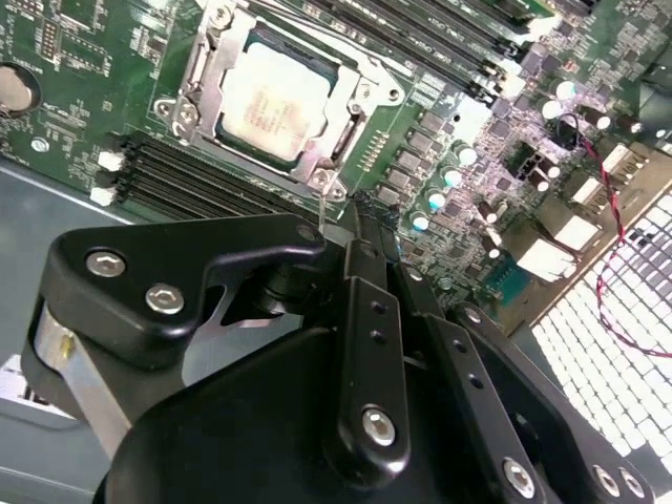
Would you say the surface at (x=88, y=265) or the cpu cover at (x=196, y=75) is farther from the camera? The cpu cover at (x=196, y=75) is deeper.
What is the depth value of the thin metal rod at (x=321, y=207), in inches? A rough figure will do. Close to 9in.
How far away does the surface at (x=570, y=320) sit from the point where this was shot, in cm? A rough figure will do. About 19cm.
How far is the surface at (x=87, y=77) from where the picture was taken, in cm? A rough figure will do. Roughly 19cm.
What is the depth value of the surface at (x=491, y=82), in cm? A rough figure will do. 18cm, roughly.
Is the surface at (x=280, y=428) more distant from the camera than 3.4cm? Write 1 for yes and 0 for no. 1
